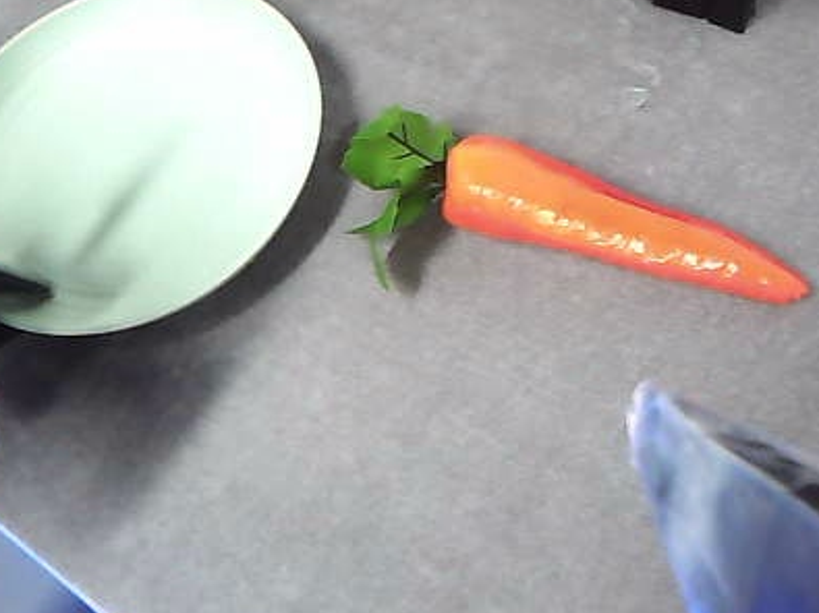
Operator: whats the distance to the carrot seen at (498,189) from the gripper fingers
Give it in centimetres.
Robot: 25.1cm
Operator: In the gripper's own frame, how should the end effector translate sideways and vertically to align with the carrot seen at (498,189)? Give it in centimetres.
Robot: Right 7.2cm; down 4.7cm
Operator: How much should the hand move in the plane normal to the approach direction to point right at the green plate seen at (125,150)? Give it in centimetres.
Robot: Left 9.6cm; down 6.0cm
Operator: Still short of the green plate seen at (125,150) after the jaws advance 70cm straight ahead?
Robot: No
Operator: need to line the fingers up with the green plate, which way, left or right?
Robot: Left
